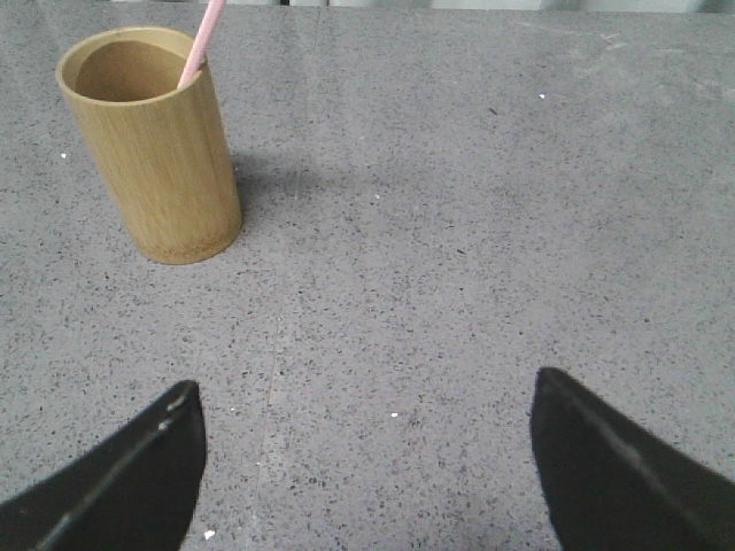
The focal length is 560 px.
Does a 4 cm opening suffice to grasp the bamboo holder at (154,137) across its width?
no

